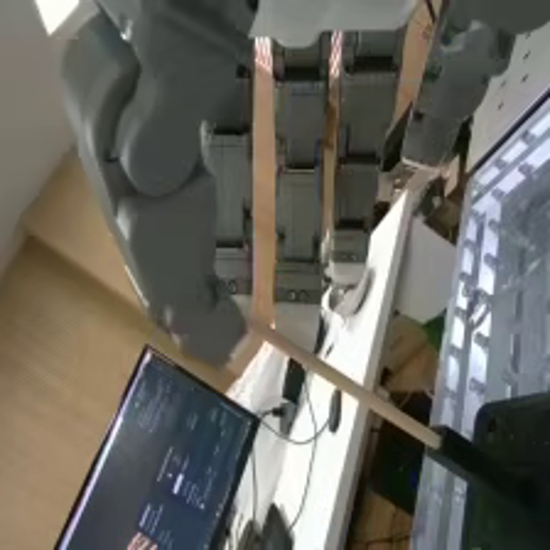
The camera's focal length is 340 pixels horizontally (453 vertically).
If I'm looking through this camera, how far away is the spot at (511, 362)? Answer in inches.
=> ~7.8 inches
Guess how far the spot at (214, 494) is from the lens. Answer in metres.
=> ~0.780 metres
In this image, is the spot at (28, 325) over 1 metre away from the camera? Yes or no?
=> Yes
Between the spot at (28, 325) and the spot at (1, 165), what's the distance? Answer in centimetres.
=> ~89.7 centimetres
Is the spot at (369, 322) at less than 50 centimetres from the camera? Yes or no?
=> No
